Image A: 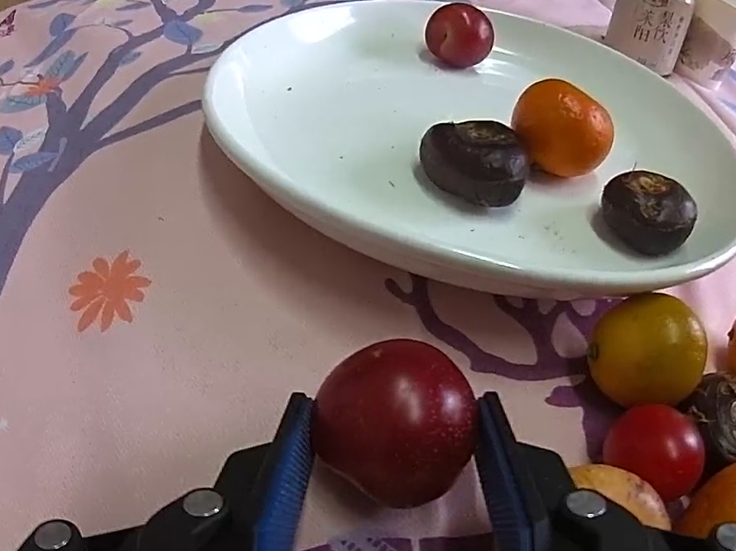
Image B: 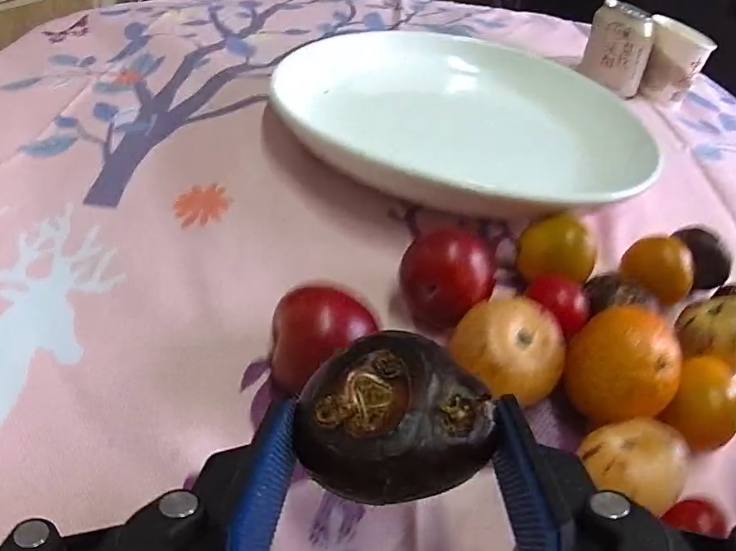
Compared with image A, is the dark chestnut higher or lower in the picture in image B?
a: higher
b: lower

b

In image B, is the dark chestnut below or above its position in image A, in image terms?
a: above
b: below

b

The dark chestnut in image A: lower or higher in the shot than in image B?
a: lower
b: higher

b

